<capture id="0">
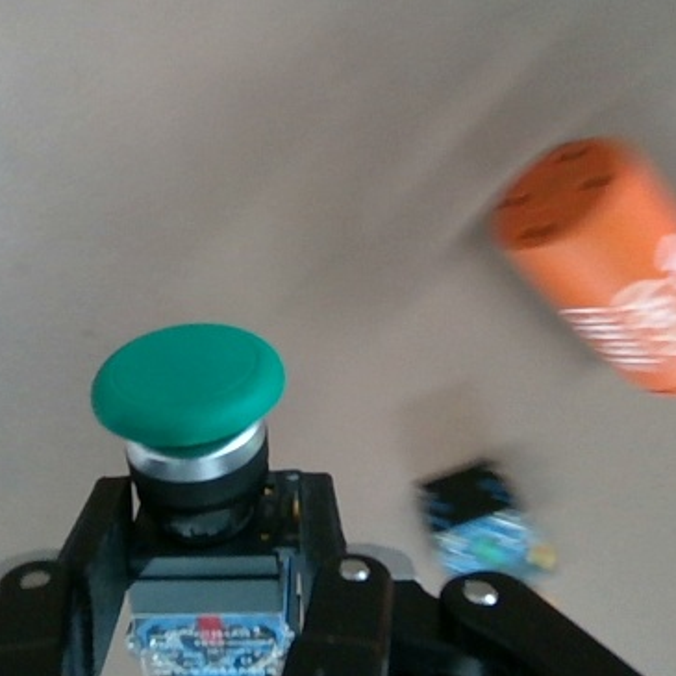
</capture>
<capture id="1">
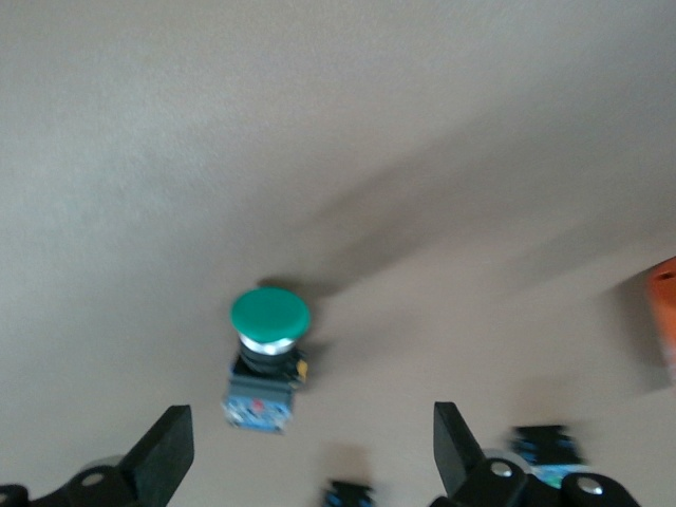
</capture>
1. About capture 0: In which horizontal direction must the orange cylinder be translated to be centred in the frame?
left
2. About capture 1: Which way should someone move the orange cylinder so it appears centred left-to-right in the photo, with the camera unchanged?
left
